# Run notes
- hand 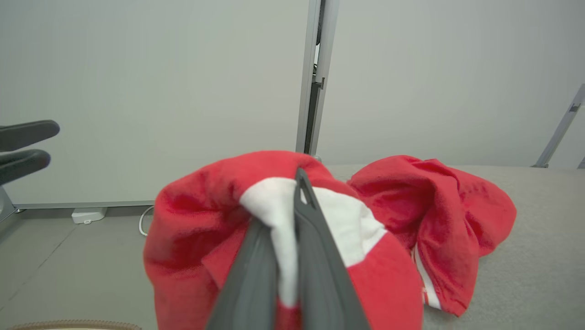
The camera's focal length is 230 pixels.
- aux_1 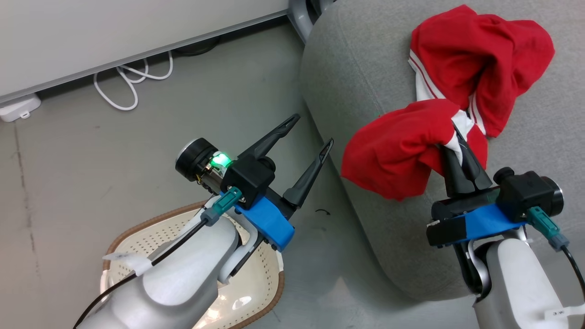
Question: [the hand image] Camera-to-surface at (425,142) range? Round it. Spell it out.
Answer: Eighty-two centimetres.

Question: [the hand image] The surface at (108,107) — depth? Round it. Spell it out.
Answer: Sixty centimetres.

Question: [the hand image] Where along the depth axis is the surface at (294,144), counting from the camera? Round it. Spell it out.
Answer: Seventy-five centimetres.

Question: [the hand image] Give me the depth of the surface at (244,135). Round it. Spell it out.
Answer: Seventy centimetres.

